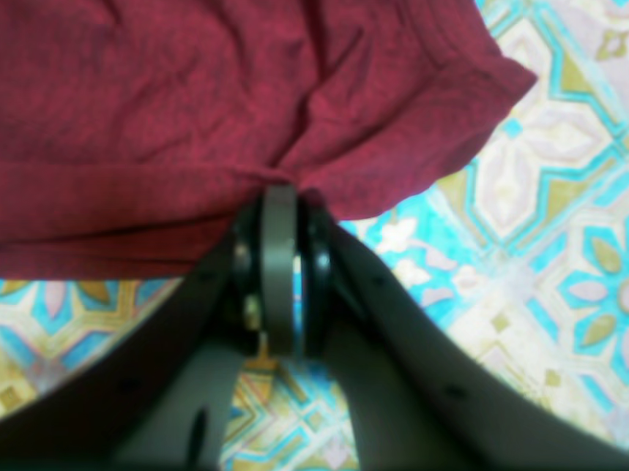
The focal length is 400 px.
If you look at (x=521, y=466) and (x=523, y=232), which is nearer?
(x=521, y=466)

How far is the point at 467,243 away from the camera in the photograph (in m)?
0.172

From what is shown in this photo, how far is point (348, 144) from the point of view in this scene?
0.488 ft

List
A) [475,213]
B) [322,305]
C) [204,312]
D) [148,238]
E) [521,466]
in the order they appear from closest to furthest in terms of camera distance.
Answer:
[521,466], [204,312], [322,305], [148,238], [475,213]

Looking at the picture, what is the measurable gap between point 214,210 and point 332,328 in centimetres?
6.7

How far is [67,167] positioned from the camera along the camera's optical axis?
0.136 meters

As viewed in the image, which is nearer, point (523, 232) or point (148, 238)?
point (148, 238)

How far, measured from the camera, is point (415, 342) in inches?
2.64

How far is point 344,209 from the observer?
145mm

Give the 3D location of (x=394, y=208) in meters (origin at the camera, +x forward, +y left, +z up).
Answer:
(0.169, -0.033, 0.011)

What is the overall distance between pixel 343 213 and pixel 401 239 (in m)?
0.036

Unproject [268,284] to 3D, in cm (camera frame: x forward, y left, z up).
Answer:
(9.4, 1.1, -1.2)

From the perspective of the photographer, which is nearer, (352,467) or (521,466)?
(521,466)

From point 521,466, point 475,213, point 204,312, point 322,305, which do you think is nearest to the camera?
point 521,466

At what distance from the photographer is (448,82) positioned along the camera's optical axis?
0.164m

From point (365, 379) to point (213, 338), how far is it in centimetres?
3.1

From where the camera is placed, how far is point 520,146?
0.175 meters

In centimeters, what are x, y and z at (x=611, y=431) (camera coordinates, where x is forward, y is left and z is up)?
(17.8, -12.7, -8.4)

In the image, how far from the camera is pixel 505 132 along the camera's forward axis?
0.175 meters

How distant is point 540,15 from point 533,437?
0.186 meters

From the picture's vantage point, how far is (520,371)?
0.570ft

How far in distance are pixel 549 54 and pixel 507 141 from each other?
4.2cm
